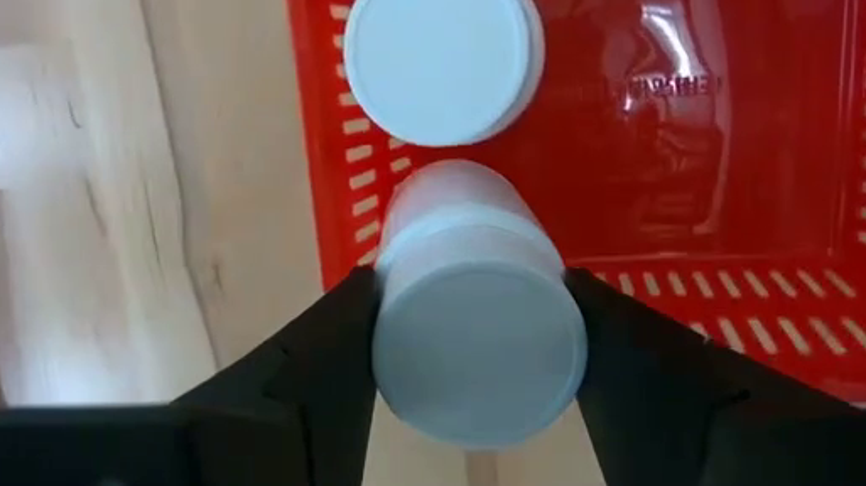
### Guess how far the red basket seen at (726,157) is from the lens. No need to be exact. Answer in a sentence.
The depth of the red basket is 0.16m.

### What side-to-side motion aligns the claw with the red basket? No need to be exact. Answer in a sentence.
The sideways correction needed to align the end effector with the red basket is 0.08m right.

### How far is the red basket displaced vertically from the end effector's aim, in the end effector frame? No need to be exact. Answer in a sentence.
For the arm to point straight at the red basket, its up/down shift in the gripper's own frame is 0.01m up.

